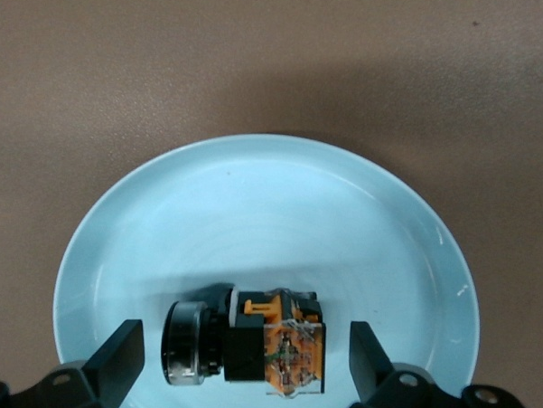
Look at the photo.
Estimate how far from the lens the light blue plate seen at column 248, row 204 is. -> The camera is 0.149 m from the light blue plate seen at column 248, row 204.
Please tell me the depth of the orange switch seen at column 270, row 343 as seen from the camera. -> About 0.139 m.
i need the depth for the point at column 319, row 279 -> It's roughly 0.158 m from the lens.
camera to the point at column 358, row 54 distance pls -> The camera is 0.141 m from the point at column 358, row 54.
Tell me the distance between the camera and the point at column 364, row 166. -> It's about 0.132 m away.
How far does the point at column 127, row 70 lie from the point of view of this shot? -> Close to 0.145 m.
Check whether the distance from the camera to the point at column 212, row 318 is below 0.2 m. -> Yes
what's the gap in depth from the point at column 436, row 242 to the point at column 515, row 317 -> Estimated 0.025 m.
